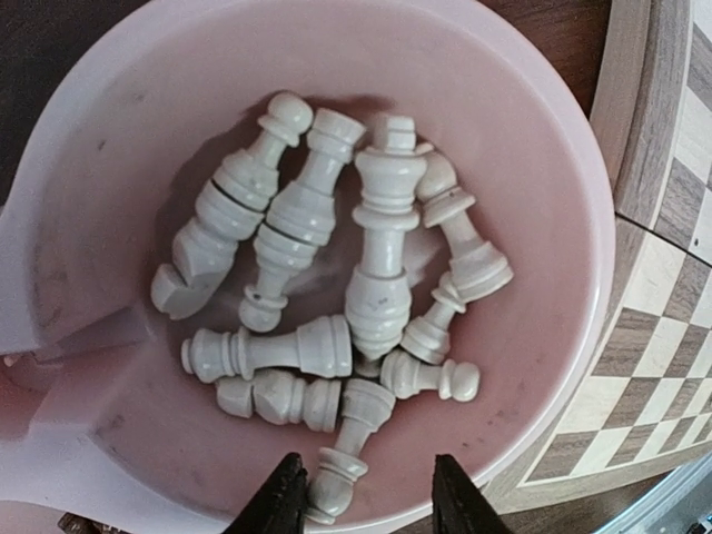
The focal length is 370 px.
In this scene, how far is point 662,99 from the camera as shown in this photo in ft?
0.294

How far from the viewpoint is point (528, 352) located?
93 mm

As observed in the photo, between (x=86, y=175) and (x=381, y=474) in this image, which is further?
(x=381, y=474)

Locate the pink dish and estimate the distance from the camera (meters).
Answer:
(100, 134), 0.053 meters

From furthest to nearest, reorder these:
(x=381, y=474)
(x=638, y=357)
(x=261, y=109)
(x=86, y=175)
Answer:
(x=638, y=357), (x=381, y=474), (x=261, y=109), (x=86, y=175)

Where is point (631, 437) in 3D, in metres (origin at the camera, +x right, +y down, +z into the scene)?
(0.142, 0.086, 0.153)

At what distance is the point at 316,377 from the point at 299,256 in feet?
0.121

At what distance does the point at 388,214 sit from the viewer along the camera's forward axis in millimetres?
87

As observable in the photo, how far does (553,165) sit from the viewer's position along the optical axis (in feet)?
0.233

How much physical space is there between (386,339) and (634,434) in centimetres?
16.2

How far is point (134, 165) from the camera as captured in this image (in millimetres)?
66

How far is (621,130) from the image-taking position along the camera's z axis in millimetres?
97

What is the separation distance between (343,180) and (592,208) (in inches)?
2.37

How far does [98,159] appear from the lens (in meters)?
0.056

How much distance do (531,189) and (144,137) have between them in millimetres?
85

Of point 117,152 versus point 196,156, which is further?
point 196,156

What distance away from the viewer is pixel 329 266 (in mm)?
101

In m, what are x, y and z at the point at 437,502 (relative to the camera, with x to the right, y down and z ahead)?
(0.019, 0.059, 0.085)
